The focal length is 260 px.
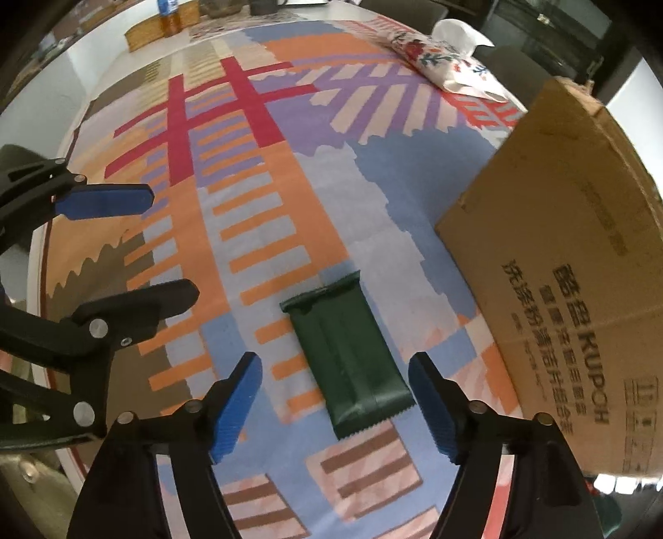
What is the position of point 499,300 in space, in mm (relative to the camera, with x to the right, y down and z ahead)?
(108, 10, 143)

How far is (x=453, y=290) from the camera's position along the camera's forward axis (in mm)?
171

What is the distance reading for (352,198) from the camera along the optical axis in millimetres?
184

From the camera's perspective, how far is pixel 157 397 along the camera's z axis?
128mm

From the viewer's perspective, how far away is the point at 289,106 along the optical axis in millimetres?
213

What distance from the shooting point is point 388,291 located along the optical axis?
16.6 centimetres

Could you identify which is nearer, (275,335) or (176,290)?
(176,290)

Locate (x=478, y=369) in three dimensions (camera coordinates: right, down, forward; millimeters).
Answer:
(102, 60, 156)

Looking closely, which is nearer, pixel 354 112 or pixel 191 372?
pixel 191 372

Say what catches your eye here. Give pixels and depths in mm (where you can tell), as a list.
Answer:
- dark green snack packet (348,356): 143 mm
- bottle (167,16)

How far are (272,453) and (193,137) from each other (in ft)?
0.902

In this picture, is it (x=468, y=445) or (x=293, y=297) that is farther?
(x=293, y=297)

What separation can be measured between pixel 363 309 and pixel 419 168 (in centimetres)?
14.2

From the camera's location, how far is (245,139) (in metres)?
0.194

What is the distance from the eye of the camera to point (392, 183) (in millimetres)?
193

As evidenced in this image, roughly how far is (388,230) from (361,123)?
124 millimetres

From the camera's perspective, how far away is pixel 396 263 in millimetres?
172

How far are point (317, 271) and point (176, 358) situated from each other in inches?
4.36
